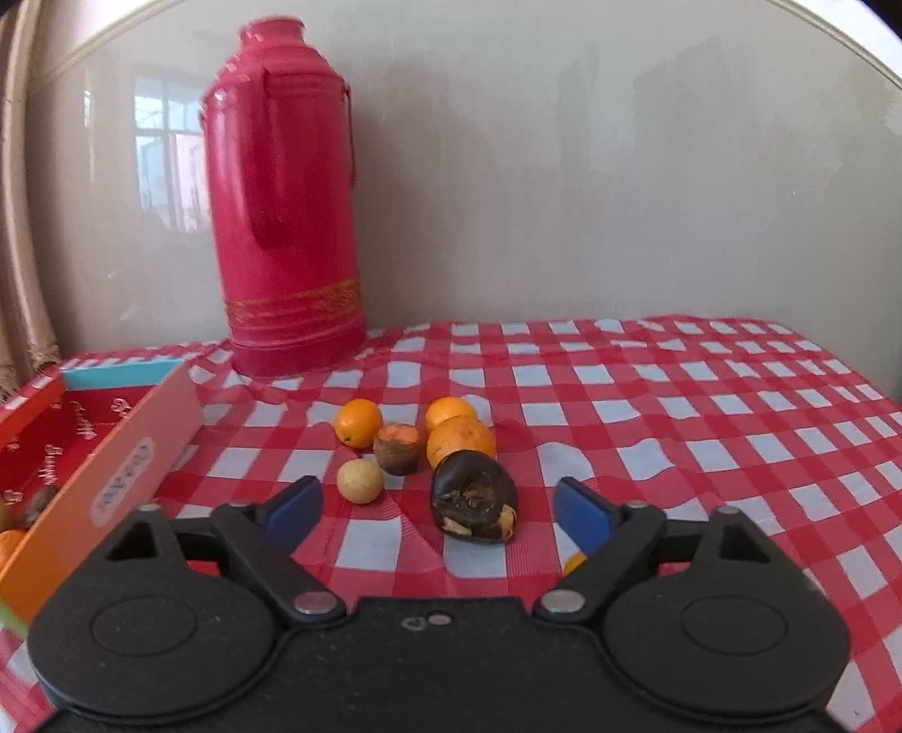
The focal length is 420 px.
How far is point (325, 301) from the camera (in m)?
0.365
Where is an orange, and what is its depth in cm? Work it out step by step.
Pixel: (358, 421)
Opposite edges: (345, 445), (370, 400)
Size in pixels = sqrt((370 - 345)^2 + (445 - 400)^2) = 51 px
Actual size: about 3.2 cm
Depth = focal length * actual size / size in pixels = 420 * 3.2 / 51 = 26.4 cm
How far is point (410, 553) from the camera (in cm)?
18.8
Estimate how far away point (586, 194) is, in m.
0.429
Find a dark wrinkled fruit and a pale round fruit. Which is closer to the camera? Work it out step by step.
Dark wrinkled fruit: pixel (474, 494), depth: about 18.9 cm
Pale round fruit: pixel (361, 482), depth: about 20.9 cm
Depths: 18.9 < 20.9
Closer to the camera: dark wrinkled fruit
